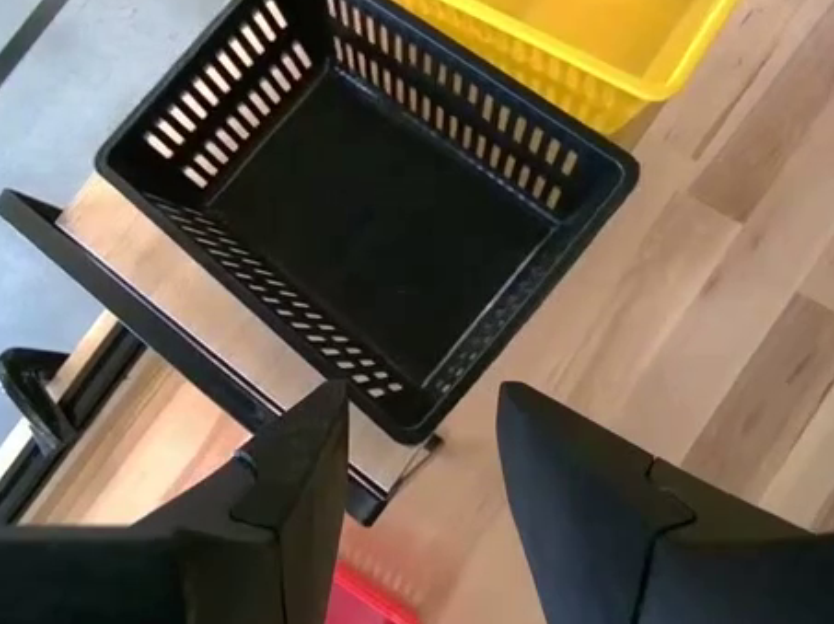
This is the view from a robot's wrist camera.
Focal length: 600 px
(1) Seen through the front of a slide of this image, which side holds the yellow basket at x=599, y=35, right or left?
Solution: right
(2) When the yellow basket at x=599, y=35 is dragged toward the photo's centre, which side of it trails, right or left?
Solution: right
